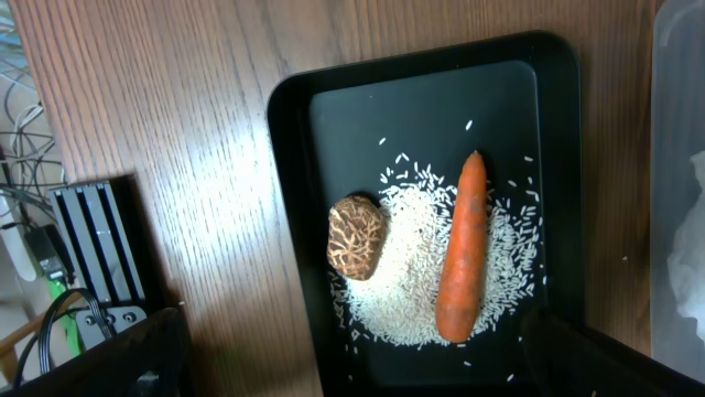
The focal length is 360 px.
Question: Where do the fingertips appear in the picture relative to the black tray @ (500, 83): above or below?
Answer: below

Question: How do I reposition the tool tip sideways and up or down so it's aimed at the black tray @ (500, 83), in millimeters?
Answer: 98 millimetres to the right, then 37 millimetres up

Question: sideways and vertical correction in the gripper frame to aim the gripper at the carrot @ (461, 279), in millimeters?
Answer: 75 millimetres to the right, then 89 millimetres down

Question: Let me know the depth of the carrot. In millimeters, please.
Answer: ~251 millimetres

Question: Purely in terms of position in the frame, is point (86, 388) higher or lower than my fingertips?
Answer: lower

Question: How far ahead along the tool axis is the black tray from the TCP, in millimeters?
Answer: ~178 millimetres

